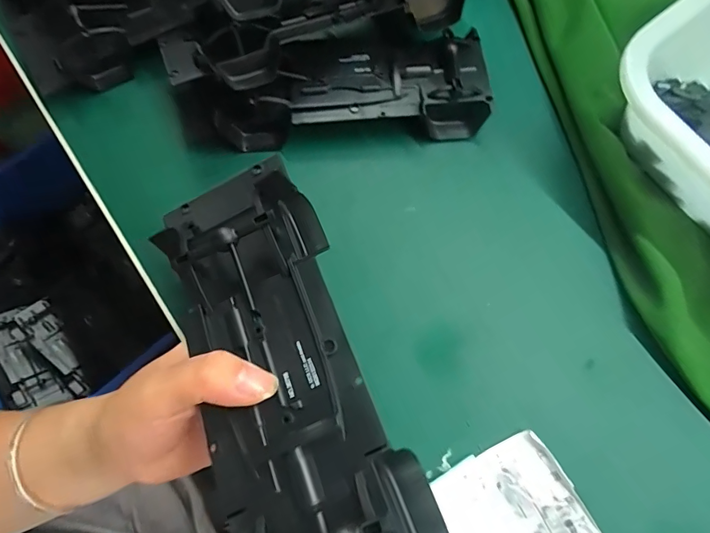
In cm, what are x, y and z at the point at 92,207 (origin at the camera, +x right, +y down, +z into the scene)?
(-51.3, -11.4, 82.4)

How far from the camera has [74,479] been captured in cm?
21.1

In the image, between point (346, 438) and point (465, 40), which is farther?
point (465, 40)

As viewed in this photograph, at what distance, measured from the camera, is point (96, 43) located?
0.284 metres

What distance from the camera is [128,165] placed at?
32.7 cm

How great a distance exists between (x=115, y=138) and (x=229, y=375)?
24.6 centimetres

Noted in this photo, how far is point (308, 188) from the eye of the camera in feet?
0.903

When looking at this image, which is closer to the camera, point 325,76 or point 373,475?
point 373,475

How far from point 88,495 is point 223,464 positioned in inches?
4.36

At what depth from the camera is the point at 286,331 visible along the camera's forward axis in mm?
177

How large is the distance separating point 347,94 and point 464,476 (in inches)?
9.05

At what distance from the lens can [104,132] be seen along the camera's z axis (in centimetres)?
31.5

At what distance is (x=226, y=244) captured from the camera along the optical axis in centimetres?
18.5

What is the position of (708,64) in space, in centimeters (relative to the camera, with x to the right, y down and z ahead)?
(22.3, -12.8, 26.7)

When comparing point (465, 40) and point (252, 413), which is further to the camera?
point (465, 40)

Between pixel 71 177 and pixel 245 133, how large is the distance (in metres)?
0.693

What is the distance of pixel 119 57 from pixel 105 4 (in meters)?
0.033

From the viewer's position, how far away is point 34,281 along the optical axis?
0.770 meters

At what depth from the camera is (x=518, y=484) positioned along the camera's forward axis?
0.216 m

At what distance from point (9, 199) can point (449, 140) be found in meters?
0.859

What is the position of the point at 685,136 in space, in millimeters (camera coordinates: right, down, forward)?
(178, -70, 228)
